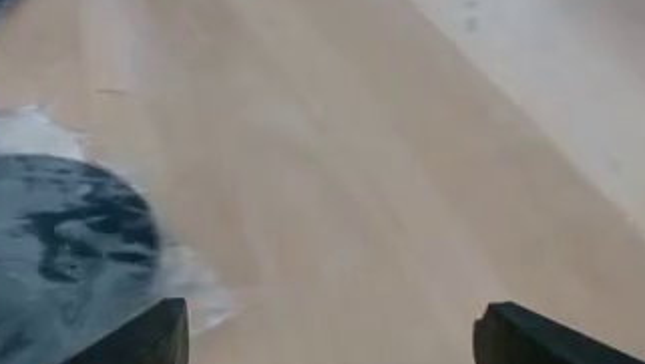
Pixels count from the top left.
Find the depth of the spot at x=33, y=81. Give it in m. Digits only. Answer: 0.227
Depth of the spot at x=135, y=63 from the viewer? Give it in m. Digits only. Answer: 0.241
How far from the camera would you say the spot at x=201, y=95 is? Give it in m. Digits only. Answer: 0.229
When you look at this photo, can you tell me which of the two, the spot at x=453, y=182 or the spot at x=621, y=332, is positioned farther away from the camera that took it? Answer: spot at x=453, y=182
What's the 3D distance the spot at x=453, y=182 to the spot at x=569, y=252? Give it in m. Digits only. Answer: 0.039
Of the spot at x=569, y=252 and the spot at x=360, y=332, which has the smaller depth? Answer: spot at x=360, y=332
